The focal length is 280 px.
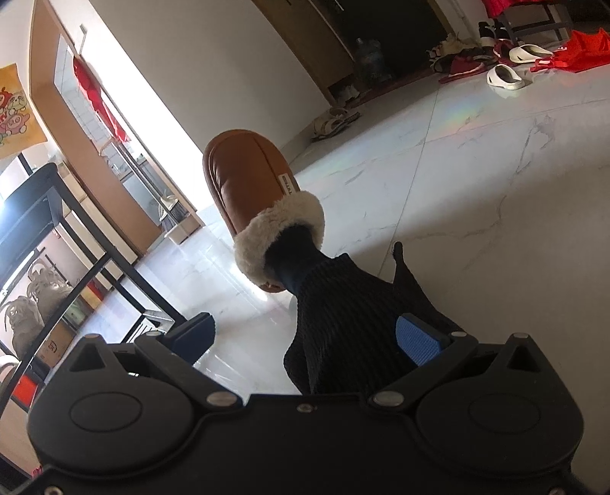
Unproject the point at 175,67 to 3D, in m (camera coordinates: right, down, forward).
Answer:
(-0.573, -0.794, 0.956)

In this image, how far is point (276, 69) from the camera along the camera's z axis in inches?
54.89

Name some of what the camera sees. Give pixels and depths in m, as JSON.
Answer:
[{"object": "tan fur-lined slipper", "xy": [248, 183], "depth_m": 0.360}, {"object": "dark cabinet", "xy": [406, 32], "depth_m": 1.731}]

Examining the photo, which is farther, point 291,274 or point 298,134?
point 298,134

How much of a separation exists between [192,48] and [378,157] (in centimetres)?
105.2

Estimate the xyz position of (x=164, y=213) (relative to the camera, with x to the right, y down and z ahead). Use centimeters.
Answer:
(-82.9, -20.9, 150.2)

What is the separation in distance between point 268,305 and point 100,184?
101.29 inches

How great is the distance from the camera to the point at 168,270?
3.973ft

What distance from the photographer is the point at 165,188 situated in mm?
1379

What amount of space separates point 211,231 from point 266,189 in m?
0.951

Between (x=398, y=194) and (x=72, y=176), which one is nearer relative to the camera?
(x=398, y=194)

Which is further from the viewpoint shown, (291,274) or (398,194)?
(398,194)

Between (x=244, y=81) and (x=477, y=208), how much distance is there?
1.300 m

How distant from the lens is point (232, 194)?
36.3 cm

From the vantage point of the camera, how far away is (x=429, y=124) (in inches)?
27.82

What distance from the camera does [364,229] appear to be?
1.623 feet

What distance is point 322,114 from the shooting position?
158.3cm

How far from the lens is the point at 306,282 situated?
0.991ft
